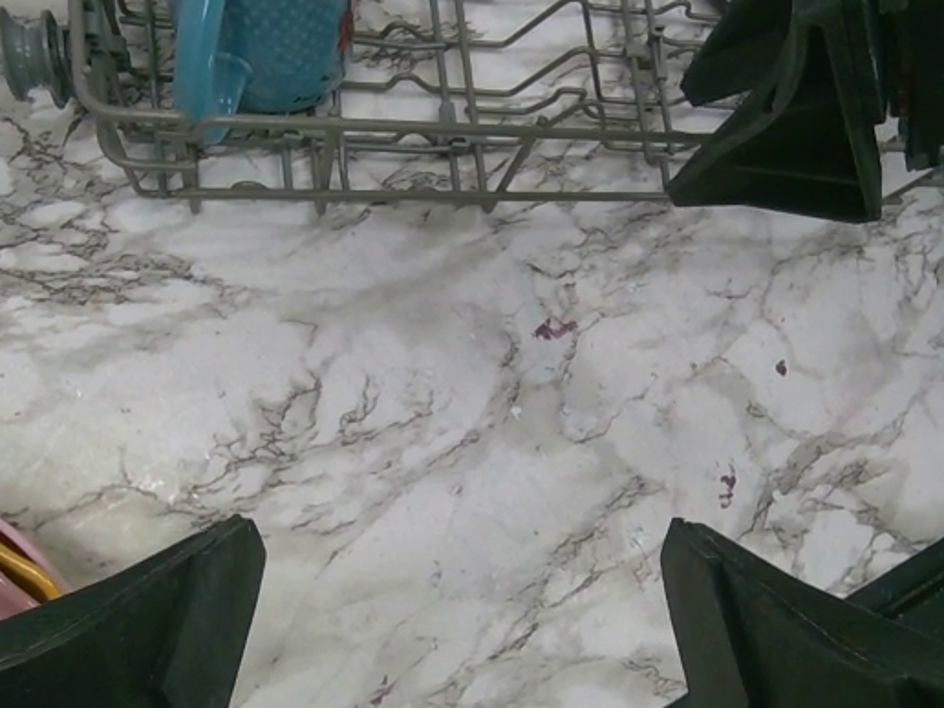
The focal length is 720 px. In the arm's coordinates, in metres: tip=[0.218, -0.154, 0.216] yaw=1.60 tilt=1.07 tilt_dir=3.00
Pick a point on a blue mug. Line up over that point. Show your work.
Blue mug: at (260, 55)
Where the gripper would land: (347, 555)
Gap right in the picture ≈ -0.052 m
Gap up in the picture ≈ 0.209 m
Picture right, in the arm's axes = (cos(yaw), sin(yaw)) = (cos(1.60), sin(1.60)) = (-0.029, 1.000)
Picture up, in the arm's axes = (-sin(yaw), cos(yaw)) = (-1.000, -0.029)
Move = gap right × picture right + gap up × picture up = -0.052 × (-0.029, 1.000) + 0.209 × (-1.000, -0.029) = (-0.207, -0.058) m
New position = tip + move = (0.218, -0.154) + (-0.207, -0.058) = (0.011, -0.212) m
Distance to move = √((-0.207)² + (-0.058)²) = 0.215 m
Lined up already (within 0.02 m)? 0.215 ≥ 0.02, so no
